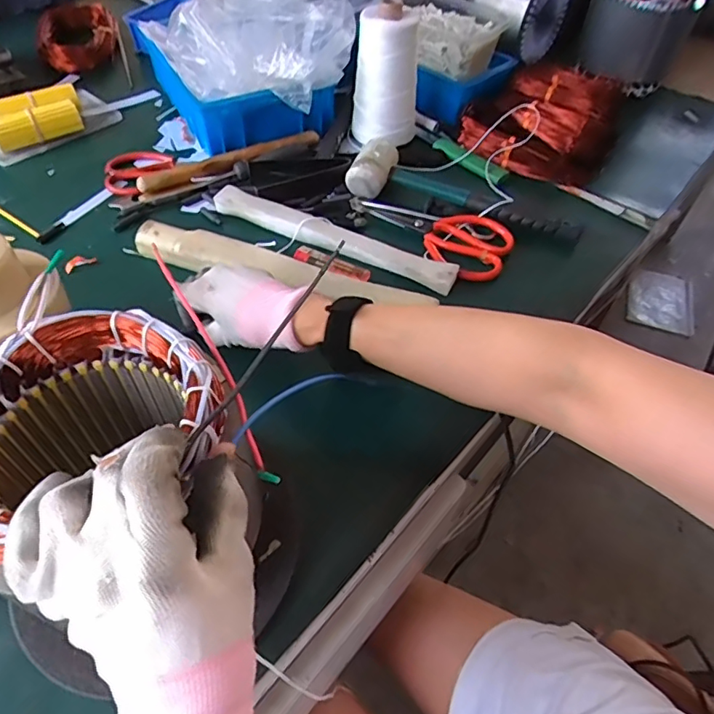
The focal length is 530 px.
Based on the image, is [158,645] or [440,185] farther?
[440,185]

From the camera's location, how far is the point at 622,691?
47.4 cm

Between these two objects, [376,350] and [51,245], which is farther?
[51,245]

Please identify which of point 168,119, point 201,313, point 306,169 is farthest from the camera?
point 168,119

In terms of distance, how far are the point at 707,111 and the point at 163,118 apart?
2.706 feet

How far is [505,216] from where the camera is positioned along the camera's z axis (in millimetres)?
616

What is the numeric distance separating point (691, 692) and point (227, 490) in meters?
0.54

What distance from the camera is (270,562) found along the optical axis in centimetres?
38.8

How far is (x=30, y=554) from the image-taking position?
0.695 ft

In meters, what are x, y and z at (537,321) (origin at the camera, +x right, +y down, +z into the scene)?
(0.120, -0.023, 0.355)

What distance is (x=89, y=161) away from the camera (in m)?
0.69

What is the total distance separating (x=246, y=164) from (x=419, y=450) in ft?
1.37

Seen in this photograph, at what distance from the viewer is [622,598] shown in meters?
1.02

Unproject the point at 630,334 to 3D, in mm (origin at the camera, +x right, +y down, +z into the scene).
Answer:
(812, -66, 1581)

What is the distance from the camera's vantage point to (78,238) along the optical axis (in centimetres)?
60.8

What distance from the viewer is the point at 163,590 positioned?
20.1 centimetres

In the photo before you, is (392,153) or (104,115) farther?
(104,115)

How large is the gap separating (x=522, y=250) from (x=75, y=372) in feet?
1.64

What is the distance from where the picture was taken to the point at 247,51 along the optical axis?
71.9 cm

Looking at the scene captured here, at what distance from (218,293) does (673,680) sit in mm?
575

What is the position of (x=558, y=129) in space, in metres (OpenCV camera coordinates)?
(0.261, -0.294, 0.691)

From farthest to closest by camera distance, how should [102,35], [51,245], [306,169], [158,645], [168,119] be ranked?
[102,35] > [168,119] > [306,169] > [51,245] > [158,645]

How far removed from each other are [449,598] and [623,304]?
115.1cm
